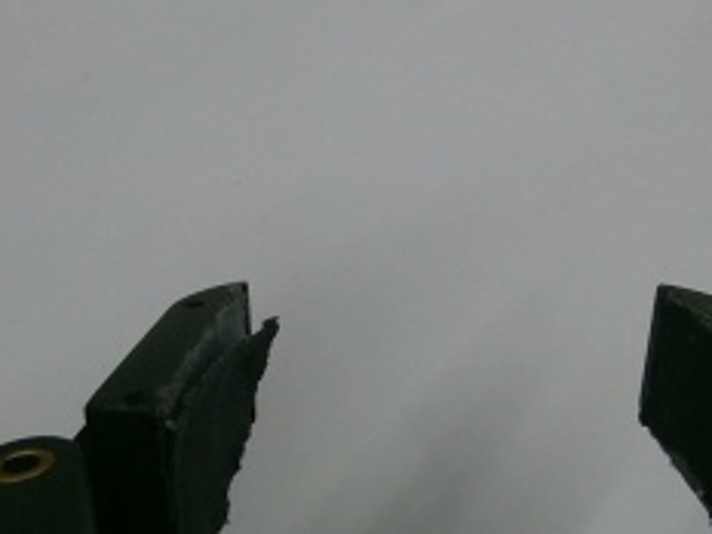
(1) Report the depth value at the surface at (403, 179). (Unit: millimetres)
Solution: 222 mm
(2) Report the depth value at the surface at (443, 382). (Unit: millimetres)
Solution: 179 mm
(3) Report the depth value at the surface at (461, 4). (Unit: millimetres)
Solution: 279 mm
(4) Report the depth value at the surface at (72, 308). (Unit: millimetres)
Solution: 191 mm
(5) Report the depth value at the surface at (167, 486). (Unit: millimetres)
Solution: 71 mm
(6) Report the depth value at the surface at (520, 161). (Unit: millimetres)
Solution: 228 mm
